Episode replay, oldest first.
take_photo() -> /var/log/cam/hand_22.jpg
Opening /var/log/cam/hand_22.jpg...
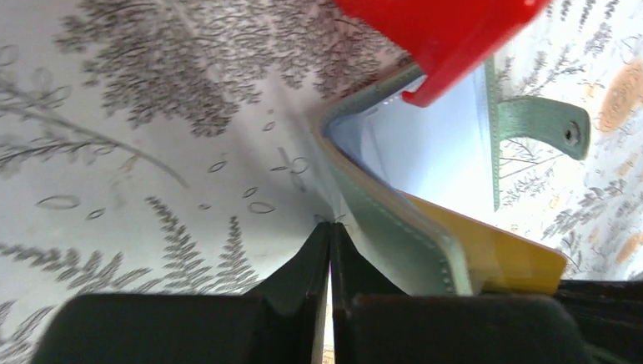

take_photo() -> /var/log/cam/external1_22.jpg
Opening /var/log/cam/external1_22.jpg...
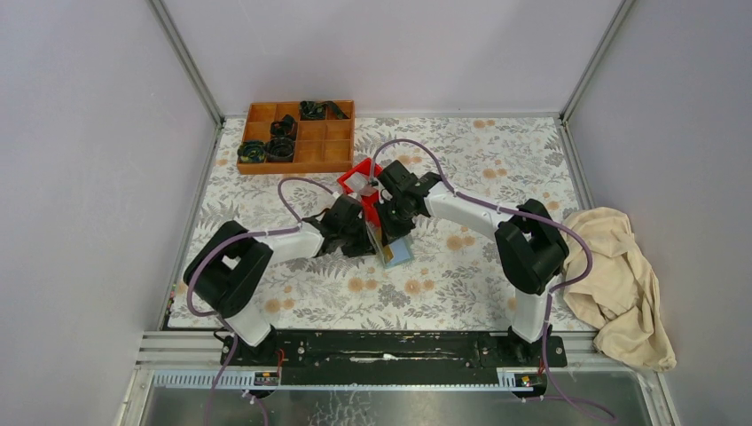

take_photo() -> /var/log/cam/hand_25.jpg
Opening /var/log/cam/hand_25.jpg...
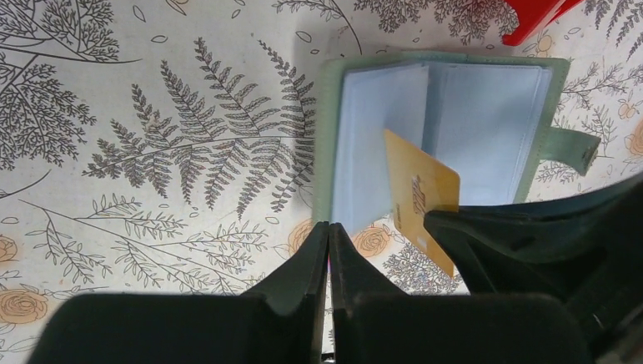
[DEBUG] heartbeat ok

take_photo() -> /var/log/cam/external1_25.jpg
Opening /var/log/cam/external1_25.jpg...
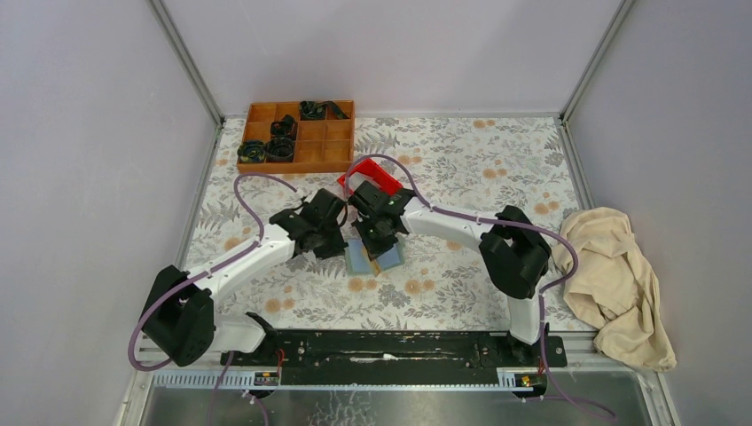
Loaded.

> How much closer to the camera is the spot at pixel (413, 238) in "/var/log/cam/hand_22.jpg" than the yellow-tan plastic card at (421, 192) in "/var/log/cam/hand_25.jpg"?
9.6 centimeters
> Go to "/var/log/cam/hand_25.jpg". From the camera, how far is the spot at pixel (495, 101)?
20.0 centimeters
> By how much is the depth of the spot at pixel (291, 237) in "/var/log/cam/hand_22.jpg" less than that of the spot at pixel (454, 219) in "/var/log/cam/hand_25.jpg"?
2.3 centimeters
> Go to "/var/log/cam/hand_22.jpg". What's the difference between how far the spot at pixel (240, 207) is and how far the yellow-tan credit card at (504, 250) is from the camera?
3.9 centimeters
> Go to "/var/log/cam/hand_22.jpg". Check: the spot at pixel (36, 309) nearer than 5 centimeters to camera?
No
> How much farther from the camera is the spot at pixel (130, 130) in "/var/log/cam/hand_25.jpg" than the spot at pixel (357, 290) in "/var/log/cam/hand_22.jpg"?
10.0 centimeters
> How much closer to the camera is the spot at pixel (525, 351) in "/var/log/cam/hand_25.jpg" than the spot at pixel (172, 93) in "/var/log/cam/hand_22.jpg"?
7.3 centimeters
